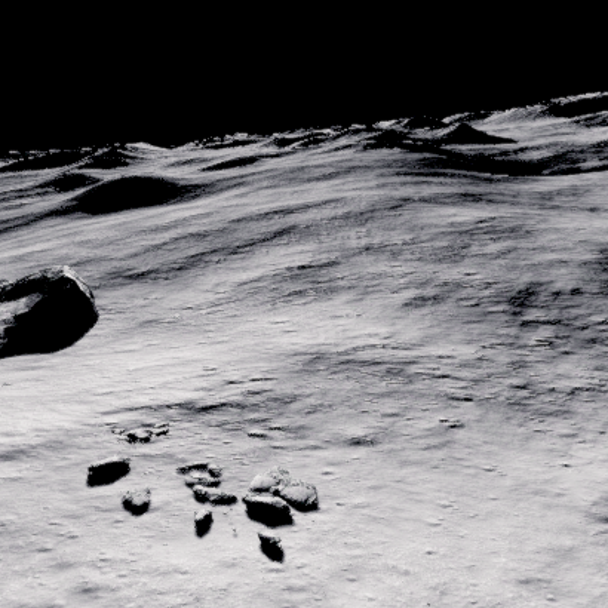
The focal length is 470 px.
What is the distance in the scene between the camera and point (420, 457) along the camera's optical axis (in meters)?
17.5

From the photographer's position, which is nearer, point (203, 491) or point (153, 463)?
point (203, 491)

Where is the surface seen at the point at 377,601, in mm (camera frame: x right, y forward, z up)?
(1568, 10202, -6494)

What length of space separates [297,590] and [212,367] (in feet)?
58.0

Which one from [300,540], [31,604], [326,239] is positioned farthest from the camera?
[326,239]

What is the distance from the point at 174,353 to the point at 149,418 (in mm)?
10897

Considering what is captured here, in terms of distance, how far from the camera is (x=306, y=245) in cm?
6457

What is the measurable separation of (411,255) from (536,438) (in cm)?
3565

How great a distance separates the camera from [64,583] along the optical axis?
9.97m

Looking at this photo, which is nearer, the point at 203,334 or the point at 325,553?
the point at 325,553

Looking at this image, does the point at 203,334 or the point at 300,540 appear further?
the point at 203,334

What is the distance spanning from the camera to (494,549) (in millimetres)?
12510

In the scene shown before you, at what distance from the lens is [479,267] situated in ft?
154

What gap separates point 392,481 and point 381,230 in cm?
5356

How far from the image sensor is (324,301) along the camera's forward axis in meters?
41.9

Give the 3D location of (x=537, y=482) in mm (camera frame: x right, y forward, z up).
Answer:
(7755, 16200, -6026)

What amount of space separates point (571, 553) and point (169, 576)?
10244mm

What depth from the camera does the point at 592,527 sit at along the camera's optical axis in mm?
13957

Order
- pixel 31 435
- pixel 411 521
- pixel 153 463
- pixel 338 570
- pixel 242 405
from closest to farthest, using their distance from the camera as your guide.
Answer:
pixel 338 570 < pixel 411 521 < pixel 153 463 < pixel 31 435 < pixel 242 405

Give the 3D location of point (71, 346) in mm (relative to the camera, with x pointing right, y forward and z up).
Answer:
(-18621, 36655, -3443)

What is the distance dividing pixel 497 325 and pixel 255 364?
58.1 feet

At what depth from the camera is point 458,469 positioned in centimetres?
1683

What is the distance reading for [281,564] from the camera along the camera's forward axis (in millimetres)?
11189
